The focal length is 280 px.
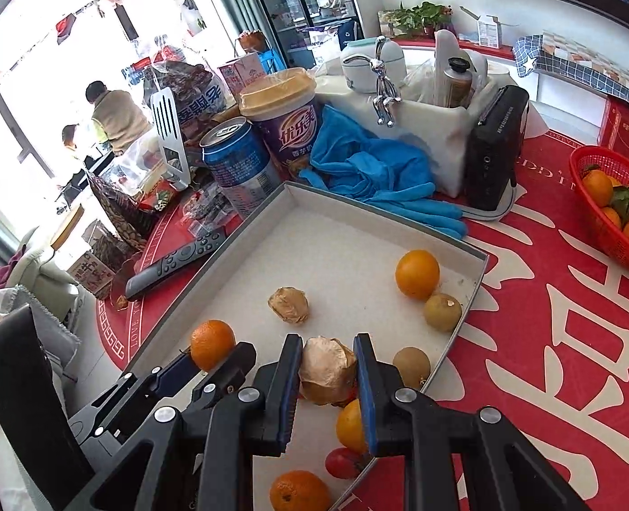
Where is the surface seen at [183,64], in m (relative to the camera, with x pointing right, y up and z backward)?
(-0.184, 0.265, -0.287)

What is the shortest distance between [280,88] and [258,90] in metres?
0.022

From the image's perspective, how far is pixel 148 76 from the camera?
29.6cm

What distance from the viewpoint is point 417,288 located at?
182 mm

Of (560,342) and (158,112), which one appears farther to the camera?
(158,112)

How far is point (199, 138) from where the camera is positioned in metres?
0.404

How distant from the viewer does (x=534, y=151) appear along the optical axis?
0.261 metres

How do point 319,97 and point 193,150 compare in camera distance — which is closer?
point 319,97

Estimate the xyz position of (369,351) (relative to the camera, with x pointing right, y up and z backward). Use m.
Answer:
(0.020, -0.035, -0.096)

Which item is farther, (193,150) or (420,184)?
(193,150)

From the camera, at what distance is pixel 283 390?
7.8 cm

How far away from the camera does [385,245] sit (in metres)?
0.237

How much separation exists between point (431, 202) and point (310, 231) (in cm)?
11.8

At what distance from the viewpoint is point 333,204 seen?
0.253m

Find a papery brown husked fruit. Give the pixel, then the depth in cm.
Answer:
(325, 370), 10.4 cm

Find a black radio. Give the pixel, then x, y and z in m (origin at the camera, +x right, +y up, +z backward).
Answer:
(494, 147), at (0.139, 0.088, -0.173)

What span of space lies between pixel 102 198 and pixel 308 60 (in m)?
2.183

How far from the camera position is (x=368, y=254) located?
0.237m

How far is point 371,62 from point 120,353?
0.537 metres
